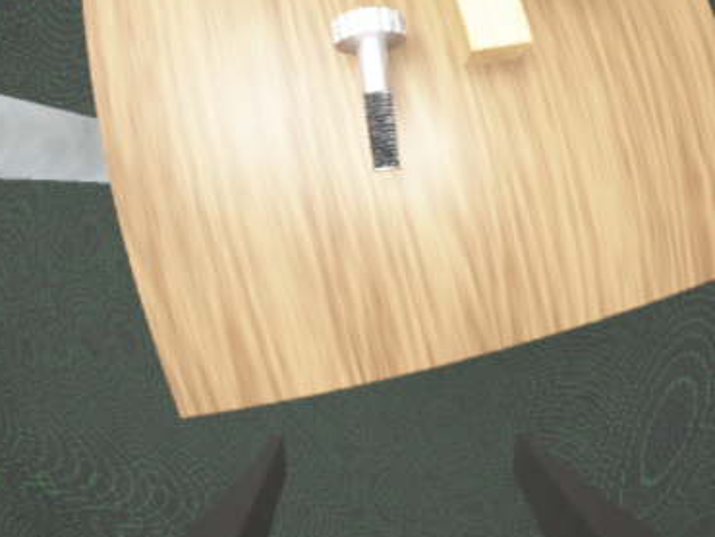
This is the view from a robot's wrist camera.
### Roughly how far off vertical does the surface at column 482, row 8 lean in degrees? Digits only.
90

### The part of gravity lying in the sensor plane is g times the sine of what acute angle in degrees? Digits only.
9

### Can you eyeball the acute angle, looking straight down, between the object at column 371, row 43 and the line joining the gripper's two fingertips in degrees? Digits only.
83

